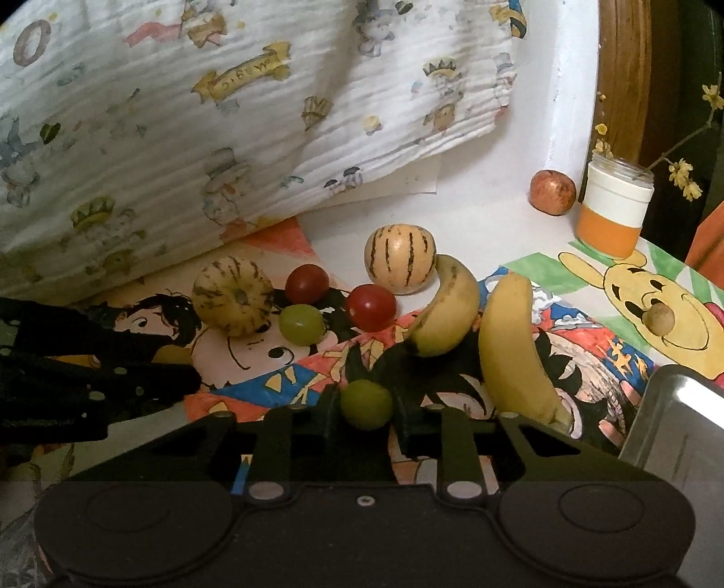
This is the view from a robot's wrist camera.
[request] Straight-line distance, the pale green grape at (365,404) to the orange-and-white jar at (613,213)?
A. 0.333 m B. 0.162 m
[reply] A. 0.333 m
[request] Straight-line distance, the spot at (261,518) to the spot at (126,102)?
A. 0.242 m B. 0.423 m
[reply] A. 0.242 m
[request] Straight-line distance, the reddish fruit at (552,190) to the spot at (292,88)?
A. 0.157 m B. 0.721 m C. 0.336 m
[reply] C. 0.336 m
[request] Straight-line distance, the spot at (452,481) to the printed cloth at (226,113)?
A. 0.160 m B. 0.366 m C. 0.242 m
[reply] C. 0.242 m
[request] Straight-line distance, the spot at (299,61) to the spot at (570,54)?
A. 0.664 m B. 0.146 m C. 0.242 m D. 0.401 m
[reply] D. 0.401 m
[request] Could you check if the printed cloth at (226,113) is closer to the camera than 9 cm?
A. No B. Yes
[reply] A. No
